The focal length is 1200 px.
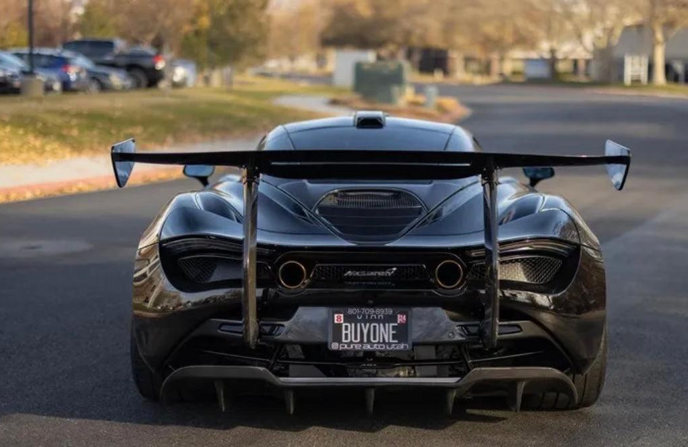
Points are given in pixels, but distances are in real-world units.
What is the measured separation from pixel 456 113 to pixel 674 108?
9.20 metres

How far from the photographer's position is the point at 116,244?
12071 millimetres

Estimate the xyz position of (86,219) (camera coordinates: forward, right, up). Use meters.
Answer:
(14.19, -3.03, 0.04)

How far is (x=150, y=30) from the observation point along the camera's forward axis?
64.2 meters

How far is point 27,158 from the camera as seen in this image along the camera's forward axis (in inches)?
866

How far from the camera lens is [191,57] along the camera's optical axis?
153 feet

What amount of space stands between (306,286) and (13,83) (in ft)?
99.1

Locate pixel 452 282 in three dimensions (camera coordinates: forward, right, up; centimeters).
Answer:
(527, 48, -26)

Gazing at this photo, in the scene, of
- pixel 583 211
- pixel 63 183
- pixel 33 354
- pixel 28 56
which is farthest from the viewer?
pixel 28 56

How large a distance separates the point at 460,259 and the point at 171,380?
141 centimetres

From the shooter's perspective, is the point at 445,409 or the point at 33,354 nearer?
the point at 445,409

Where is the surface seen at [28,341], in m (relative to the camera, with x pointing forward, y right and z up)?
(7.60, -1.99, -0.75)

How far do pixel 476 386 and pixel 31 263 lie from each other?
653cm

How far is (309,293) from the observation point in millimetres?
5219

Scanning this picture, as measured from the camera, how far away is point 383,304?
5.20 m

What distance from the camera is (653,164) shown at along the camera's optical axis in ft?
74.1

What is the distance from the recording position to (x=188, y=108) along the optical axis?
32589 mm

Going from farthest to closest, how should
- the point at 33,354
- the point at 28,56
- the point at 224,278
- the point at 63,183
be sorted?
the point at 28,56 → the point at 63,183 → the point at 33,354 → the point at 224,278

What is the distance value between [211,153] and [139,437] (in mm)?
1349

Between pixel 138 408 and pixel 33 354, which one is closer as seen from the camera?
pixel 138 408

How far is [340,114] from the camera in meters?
37.2

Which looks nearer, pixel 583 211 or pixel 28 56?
pixel 583 211

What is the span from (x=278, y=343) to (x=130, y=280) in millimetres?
4926
